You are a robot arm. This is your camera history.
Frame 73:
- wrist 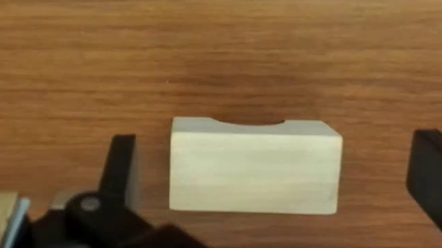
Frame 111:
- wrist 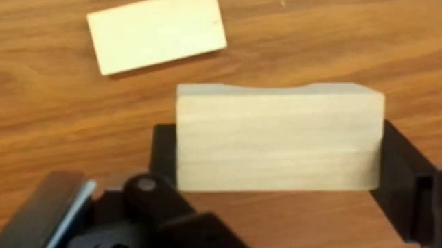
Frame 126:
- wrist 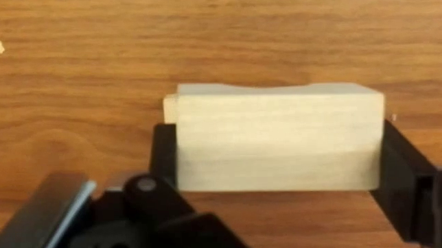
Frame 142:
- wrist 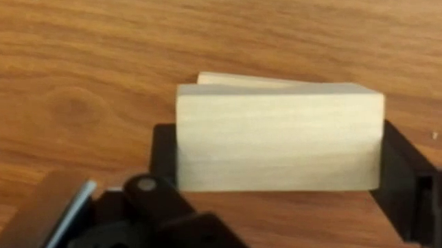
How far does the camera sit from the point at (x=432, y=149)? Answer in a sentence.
That's 20.3 cm.
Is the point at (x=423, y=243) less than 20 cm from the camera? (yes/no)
Yes.
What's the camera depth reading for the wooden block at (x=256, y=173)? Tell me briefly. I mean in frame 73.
17.8 cm from the camera.
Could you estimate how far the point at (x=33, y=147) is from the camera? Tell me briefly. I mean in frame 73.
Roughly 21.2 cm.
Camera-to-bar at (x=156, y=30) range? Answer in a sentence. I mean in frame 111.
The depth is 22.9 cm.
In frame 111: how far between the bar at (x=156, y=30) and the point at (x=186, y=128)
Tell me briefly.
8.9 cm
